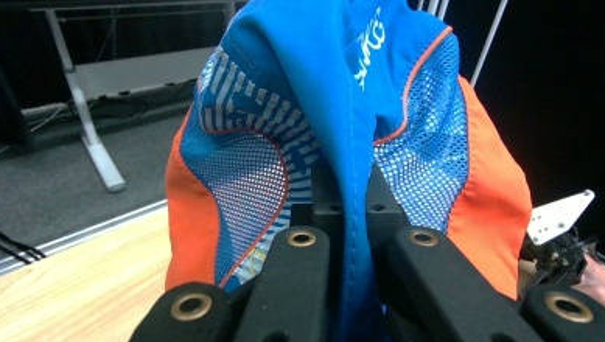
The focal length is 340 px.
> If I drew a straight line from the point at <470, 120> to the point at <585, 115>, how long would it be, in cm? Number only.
103.0
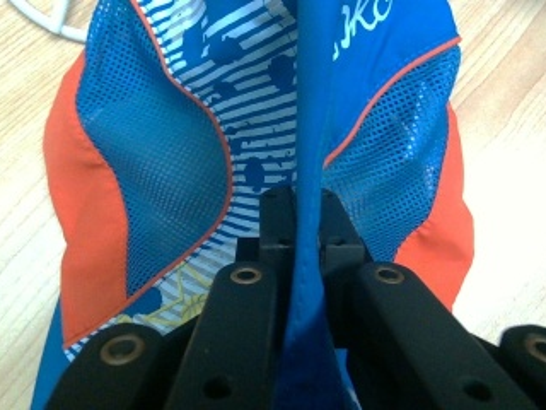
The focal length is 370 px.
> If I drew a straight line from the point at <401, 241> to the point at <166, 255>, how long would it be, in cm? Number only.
9.5
